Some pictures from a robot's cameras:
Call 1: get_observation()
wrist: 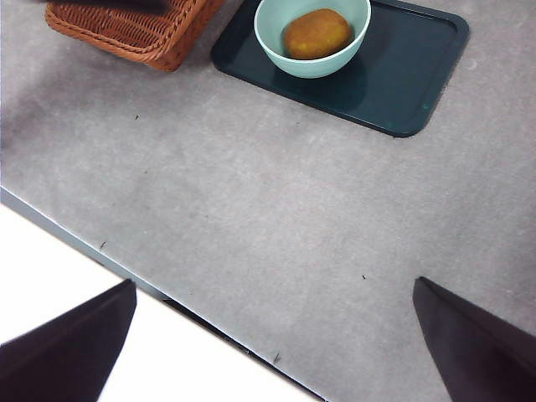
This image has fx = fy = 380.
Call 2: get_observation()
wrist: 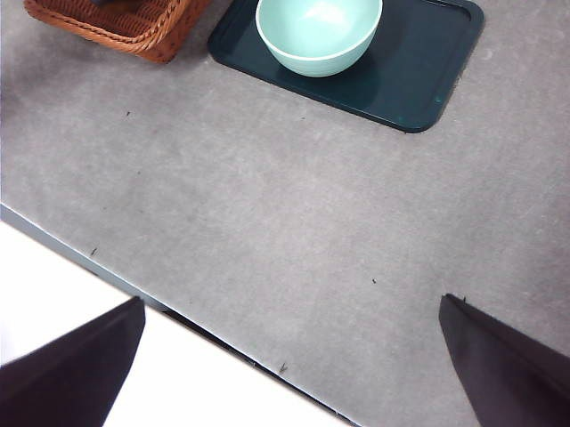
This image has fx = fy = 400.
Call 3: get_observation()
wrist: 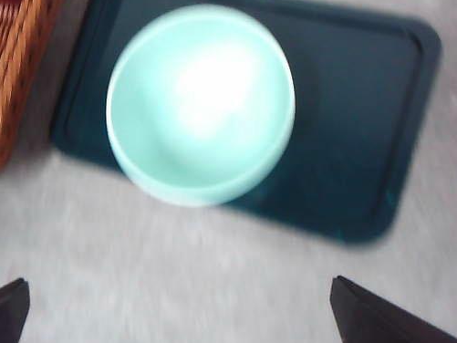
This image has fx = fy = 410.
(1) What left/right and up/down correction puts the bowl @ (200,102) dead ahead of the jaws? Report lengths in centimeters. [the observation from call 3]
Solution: 1.5 cm right, 2.2 cm up
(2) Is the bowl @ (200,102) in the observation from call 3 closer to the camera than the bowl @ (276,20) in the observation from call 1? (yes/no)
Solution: yes
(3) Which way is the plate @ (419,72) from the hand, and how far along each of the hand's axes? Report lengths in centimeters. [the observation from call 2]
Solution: 12.8 cm right, 5.7 cm up, 32.7 cm forward
